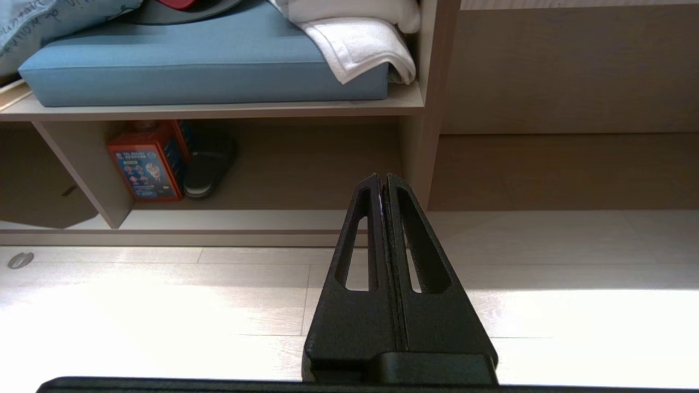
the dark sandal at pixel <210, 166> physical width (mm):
109
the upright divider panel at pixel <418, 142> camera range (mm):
750
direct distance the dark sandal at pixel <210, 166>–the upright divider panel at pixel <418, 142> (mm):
616
